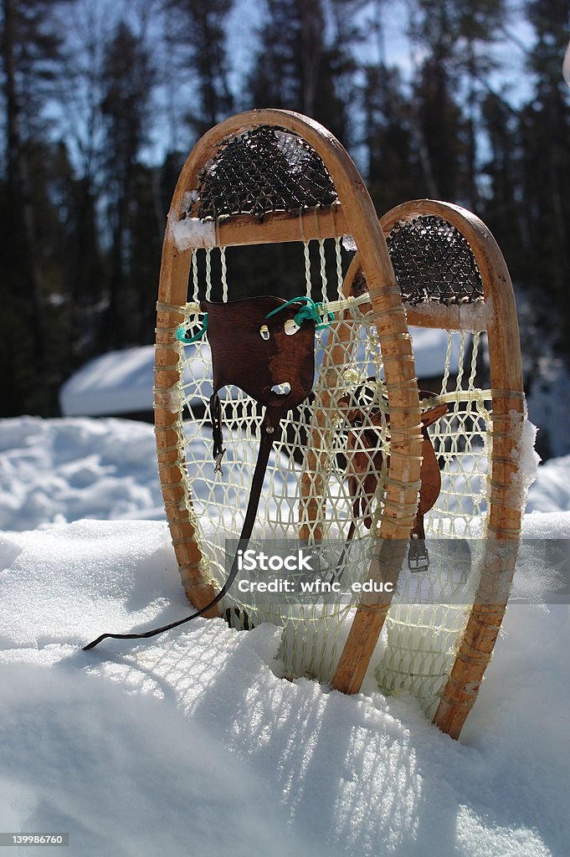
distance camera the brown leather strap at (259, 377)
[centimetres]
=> Roughly 117.9 cm.
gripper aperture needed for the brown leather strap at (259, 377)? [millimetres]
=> Somewhere near 108 mm.
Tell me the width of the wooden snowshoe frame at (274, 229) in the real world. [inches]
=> Close to 12.0 in.
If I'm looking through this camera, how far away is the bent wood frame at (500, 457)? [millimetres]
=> 1086 mm or so.
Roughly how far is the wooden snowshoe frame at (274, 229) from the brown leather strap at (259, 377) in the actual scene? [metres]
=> It's about 0.187 m.
